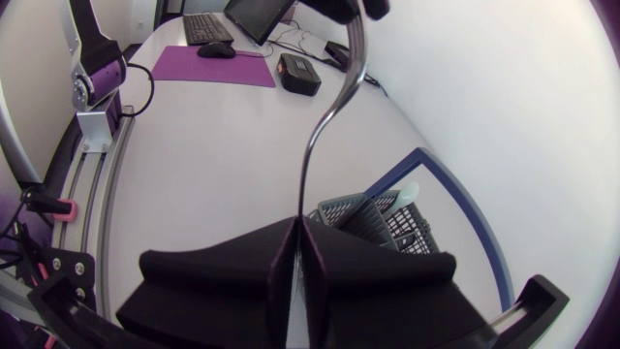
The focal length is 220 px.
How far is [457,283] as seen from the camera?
1.119ft

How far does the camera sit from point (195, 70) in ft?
1.68

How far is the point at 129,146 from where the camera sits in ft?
0.97

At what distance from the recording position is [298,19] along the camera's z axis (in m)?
1.72

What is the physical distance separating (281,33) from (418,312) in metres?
1.23

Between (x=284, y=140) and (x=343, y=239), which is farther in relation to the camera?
(x=284, y=140)

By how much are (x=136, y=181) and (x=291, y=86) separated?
0.46 meters

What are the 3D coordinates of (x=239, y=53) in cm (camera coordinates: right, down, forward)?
(-20.9, -37.3, 66.4)

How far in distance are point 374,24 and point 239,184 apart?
42.12 inches

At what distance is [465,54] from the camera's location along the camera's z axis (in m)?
0.55

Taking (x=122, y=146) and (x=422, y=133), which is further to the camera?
(x=422, y=133)

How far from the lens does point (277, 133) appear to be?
1.492ft

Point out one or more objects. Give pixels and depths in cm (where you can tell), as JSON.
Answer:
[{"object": "purple mat", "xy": [214, 66], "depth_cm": 55.4}, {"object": "small black box", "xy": [301, 72], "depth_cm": 59.6}, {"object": "grey mesh cutlery basket", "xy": [380, 218]}, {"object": "slim metal utensil", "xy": [315, 134]}]

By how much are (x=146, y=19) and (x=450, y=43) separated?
2.86 metres

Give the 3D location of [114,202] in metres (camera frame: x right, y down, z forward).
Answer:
(-0.268, 0.056, 0.229)

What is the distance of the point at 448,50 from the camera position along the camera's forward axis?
23.99 inches

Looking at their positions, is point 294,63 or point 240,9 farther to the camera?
point 240,9

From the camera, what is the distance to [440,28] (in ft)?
2.02
